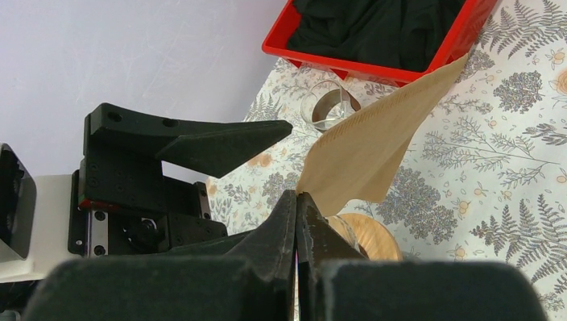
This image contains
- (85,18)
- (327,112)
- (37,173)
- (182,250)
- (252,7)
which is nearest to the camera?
(182,250)

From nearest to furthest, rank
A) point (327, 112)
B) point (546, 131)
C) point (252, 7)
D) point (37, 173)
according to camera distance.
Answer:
1. point (546, 131)
2. point (327, 112)
3. point (37, 173)
4. point (252, 7)

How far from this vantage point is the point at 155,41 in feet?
2.412

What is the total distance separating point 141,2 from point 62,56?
179mm

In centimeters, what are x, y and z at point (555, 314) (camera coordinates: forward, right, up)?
(33.8, 27.4, -15.6)

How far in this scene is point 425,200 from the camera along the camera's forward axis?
472 millimetres

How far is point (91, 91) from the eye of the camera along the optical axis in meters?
0.703

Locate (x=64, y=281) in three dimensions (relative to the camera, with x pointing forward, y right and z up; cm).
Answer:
(3.3, -2.0, -1.1)

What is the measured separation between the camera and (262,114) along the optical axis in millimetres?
809

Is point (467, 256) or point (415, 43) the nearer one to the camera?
point (467, 256)

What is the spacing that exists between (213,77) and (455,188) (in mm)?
598

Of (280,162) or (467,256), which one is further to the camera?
(280,162)

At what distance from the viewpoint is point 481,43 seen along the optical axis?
0.502 m

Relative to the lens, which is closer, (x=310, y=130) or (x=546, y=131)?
(x=546, y=131)

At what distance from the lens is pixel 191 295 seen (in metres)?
0.032

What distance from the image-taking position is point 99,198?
19.1 cm

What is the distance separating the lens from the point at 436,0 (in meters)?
0.499

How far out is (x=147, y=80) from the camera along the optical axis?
755mm

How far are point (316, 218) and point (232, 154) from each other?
0.504 ft

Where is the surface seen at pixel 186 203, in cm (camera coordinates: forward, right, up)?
(25.7, -7.0, -3.1)

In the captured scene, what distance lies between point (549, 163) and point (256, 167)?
0.514 m

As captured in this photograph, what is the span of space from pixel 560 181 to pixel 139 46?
2.442 feet

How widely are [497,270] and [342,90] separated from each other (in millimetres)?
473
